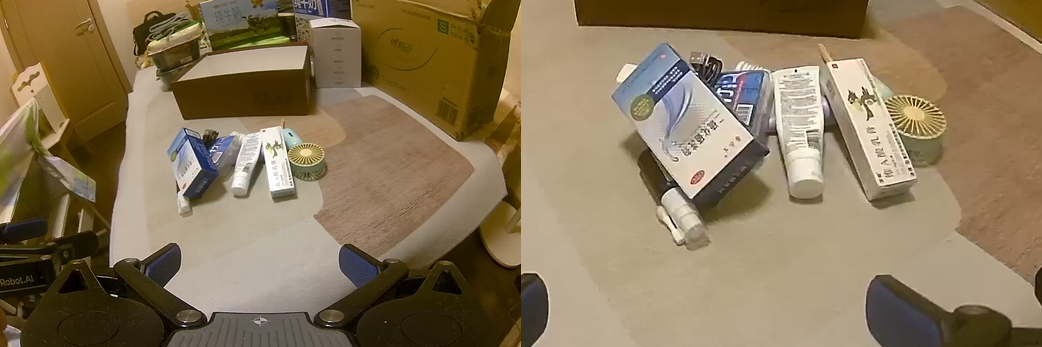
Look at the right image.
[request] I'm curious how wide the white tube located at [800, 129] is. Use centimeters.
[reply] 3.9 cm
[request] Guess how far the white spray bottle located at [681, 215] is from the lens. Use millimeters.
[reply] 393 mm
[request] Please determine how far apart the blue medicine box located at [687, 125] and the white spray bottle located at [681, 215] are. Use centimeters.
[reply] 6.7 cm
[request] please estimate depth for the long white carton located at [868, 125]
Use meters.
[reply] 0.435 m
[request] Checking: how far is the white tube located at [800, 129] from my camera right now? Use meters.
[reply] 0.451 m
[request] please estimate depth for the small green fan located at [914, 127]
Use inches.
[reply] 17.7 in
